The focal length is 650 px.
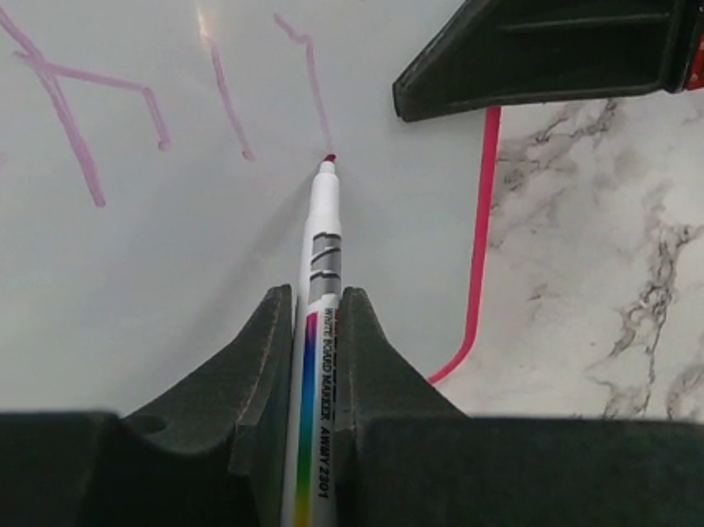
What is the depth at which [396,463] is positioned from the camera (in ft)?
0.115

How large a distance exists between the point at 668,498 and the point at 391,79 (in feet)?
0.542

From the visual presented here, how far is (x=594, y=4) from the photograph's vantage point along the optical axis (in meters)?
0.181

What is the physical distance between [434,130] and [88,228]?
108mm

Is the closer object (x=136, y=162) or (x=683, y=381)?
(x=136, y=162)

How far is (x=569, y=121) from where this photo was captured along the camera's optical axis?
40.6 cm

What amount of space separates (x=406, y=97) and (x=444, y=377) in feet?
0.525

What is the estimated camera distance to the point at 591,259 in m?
0.367

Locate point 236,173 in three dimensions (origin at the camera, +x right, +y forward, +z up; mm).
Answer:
(-33, 182, 26)

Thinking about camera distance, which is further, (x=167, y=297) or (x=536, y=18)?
(x=167, y=297)

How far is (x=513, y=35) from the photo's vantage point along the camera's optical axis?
7.17 inches

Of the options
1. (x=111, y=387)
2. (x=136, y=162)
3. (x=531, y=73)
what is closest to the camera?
(x=136, y=162)

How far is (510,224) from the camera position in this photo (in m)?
0.369

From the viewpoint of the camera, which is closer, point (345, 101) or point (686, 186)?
point (345, 101)

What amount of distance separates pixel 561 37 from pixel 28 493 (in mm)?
189

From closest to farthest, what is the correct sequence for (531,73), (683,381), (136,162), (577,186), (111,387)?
(136,162)
(531,73)
(111,387)
(683,381)
(577,186)

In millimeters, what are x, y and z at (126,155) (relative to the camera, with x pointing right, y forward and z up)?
(-58, 164, 28)

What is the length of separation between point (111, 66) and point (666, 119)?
1.245 ft

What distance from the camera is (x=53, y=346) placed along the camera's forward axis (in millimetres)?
194

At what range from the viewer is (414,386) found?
0.092m

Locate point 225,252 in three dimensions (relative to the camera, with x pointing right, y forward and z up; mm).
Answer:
(-39, 199, 3)

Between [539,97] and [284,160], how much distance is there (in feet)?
0.263

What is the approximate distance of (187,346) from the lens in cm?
21.8
